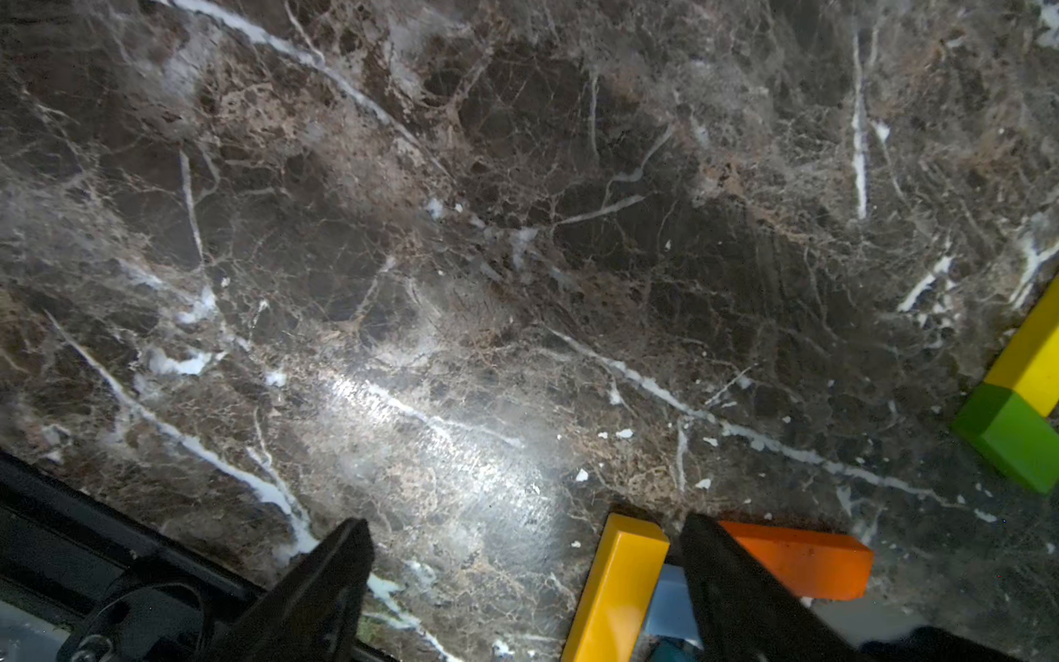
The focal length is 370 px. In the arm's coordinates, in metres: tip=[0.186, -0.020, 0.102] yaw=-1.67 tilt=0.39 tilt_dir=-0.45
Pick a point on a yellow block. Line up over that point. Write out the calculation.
Yellow block: pixel (634, 545)
Going straight down, the gripper lands at: (496, 409)
Error right in the picture: about 0.067 m
Error up in the picture: about -0.064 m
Picture right, in the arm's axes = (cos(yaw), sin(yaw)) = (cos(-1.67), sin(-1.67)) = (-0.099, -0.995)
Picture up, in the arm's axes = (-sin(yaw), cos(yaw)) = (0.995, -0.099)
Move = error right * picture right + error up * picture up = 0.067 * (-0.099, -0.995) + (-0.064) * (0.995, -0.099) = (-0.070, -0.060) m
Target = tip + move = (0.186, -0.020) + (-0.070, -0.060) = (0.116, -0.080) m
Length of the move = sqrt((-0.070)^2 + (-0.060)^2) = 0.092 m
Already lined up (within 0.02 m)? 0.092 >= 0.02, so no
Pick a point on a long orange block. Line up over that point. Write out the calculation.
Long orange block: pixel (822, 564)
Going straight down, the gripper lands at: (496, 409)
Error right in the picture: about 0.173 m
Error up in the picture: about -0.083 m
Picture right, in the arm's axes = (cos(yaw), sin(yaw)) = (cos(-1.67), sin(-1.67)) = (-0.099, -0.995)
Picture up, in the arm's axes = (-sin(yaw), cos(yaw)) = (0.995, -0.099)
Move = error right * picture right + error up * picture up = 0.173 * (-0.099, -0.995) + (-0.083) * (0.995, -0.099) = (-0.100, -0.164) m
Target = tip + move = (0.186, -0.020) + (-0.100, -0.164) = (0.086, -0.184) m
Length of the move = sqrt((-0.100)^2 + (-0.164)^2) = 0.192 m
Already lined up (within 0.02 m)? 0.192 >= 0.02, so no
